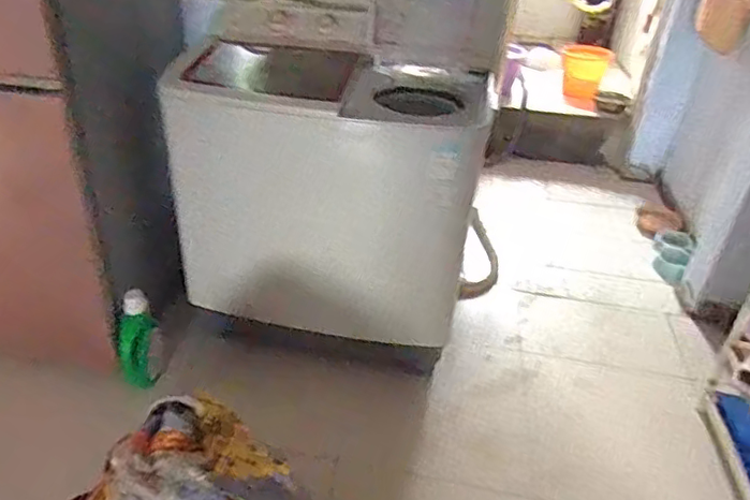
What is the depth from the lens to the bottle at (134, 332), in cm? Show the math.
Edge pixels: (137, 288), (137, 387)
Real size across the line of sight ≈ 27.8 cm
Apparent size = 387 - 288 = 99 px
Focal length ≈ 610 px
Depth = focal length * real size / apparent size = 610 * 27.8 / 99 = 171.3 cm
